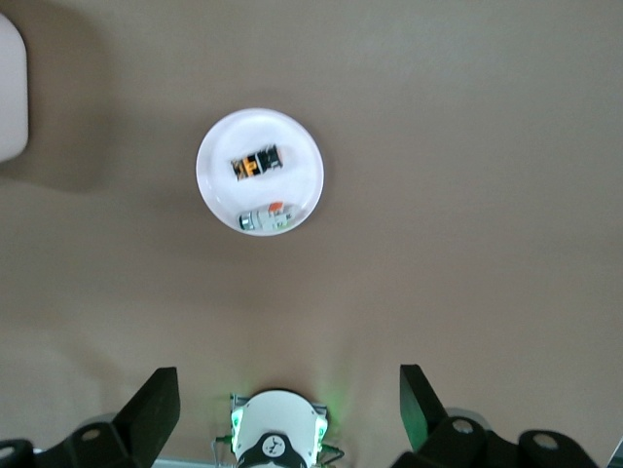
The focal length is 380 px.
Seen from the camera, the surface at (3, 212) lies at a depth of 59.5 cm.
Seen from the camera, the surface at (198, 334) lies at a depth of 67.2 cm.
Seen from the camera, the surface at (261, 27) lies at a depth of 48.7 cm.
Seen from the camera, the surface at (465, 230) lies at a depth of 58.1 cm.
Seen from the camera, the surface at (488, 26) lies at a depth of 47.7 cm.
